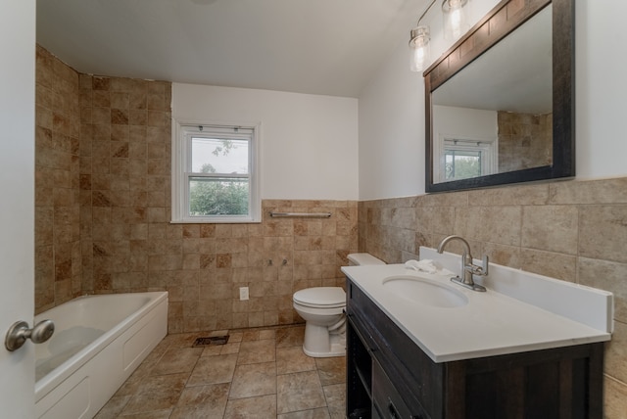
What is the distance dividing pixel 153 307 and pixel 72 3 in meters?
2.07

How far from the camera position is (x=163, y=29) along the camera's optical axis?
1501mm

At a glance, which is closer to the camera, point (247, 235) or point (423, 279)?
point (423, 279)

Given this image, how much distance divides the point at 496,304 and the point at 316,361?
140cm

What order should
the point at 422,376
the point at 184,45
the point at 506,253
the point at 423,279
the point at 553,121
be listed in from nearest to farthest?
the point at 422,376 → the point at 553,121 → the point at 506,253 → the point at 423,279 → the point at 184,45

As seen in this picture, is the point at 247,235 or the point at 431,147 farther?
the point at 247,235

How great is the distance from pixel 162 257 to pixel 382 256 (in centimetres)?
195

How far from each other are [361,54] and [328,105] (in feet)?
2.14

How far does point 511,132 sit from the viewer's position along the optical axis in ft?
2.95

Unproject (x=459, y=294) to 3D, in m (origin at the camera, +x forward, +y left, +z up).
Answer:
(0.93, -0.60, -0.35)

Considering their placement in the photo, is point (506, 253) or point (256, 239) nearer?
point (506, 253)

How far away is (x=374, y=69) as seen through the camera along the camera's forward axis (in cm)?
193

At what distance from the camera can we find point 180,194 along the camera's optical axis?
7.08 ft

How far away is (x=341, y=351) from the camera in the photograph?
182 cm

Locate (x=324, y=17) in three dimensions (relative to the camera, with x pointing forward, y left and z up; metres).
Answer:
(1.39, -0.07, 1.17)

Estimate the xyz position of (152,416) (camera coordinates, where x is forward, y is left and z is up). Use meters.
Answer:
(1.29, 0.91, -1.17)

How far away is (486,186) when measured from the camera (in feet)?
3.21

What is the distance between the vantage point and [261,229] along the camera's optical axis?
2.21 m

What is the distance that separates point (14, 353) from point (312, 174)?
2030 mm

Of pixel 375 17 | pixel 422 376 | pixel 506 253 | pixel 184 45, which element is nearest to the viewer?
pixel 422 376

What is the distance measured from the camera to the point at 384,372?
2.55ft

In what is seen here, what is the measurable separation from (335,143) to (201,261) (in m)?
1.74

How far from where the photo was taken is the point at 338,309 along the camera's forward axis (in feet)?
5.66
